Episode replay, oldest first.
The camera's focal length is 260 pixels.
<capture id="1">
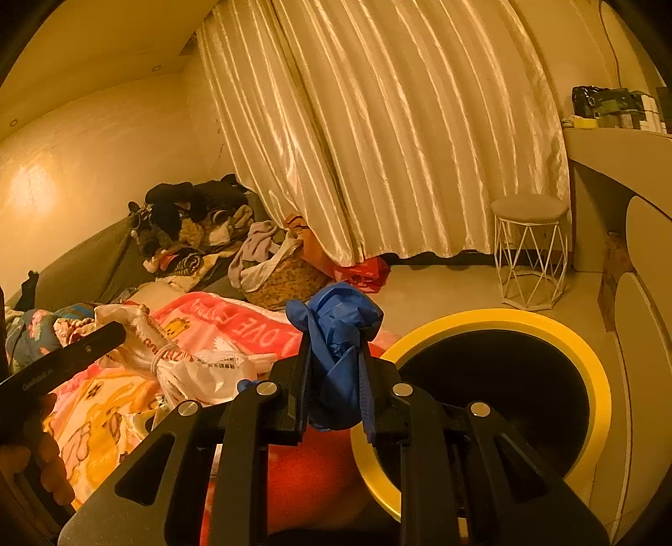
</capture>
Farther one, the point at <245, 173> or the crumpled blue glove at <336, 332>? The point at <245, 173> is further away.
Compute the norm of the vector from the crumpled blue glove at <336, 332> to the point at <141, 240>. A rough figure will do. Estimated: 201 centimetres.
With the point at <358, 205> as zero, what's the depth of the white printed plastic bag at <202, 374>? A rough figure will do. Roughly -134 centimetres.
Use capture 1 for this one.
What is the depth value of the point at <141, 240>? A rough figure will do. Around 149 centimetres.
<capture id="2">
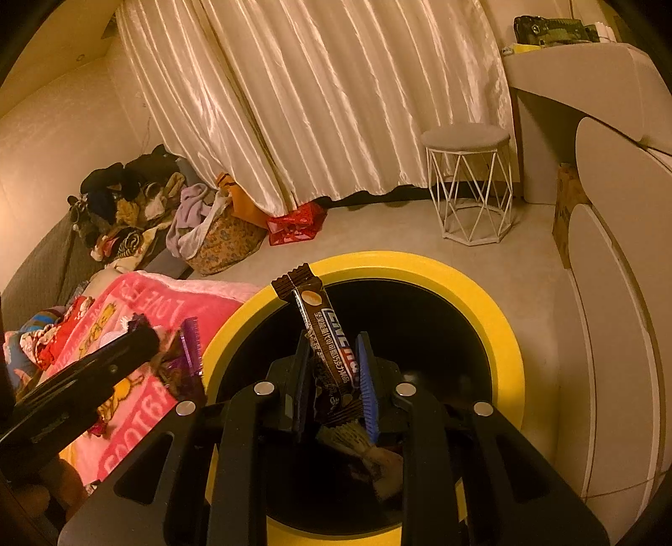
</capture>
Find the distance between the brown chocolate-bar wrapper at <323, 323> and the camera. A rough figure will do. 11 centimetres or so.
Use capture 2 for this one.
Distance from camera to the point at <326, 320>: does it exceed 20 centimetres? No
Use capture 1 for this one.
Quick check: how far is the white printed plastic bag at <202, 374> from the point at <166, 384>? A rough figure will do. About 3 centimetres, straight-line.
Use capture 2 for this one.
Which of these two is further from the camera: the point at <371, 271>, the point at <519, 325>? The point at <519, 325> lies farther out.
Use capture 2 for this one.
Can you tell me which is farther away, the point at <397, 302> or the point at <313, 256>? The point at <313, 256>, by depth.
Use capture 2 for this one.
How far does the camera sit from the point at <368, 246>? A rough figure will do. Around 121 centimetres.
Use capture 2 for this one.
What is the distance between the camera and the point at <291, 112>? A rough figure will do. The depth is 113 centimetres.
